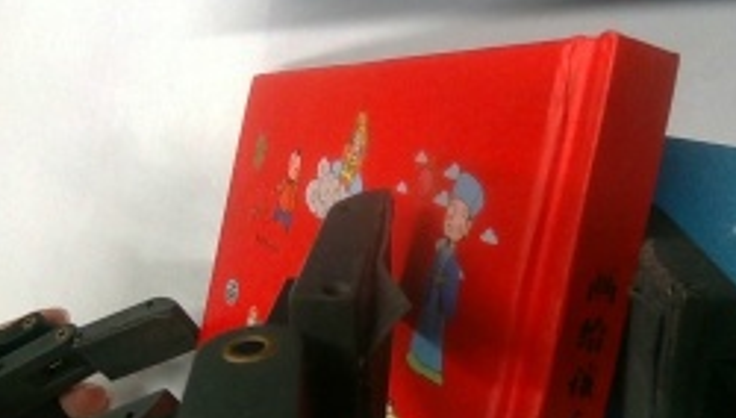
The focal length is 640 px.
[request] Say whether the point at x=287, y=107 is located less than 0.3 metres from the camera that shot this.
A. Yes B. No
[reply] A.
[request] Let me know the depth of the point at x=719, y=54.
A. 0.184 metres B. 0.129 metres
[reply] B.
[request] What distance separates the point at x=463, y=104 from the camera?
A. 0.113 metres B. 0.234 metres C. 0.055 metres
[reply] A.
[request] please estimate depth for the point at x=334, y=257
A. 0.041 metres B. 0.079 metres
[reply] B.
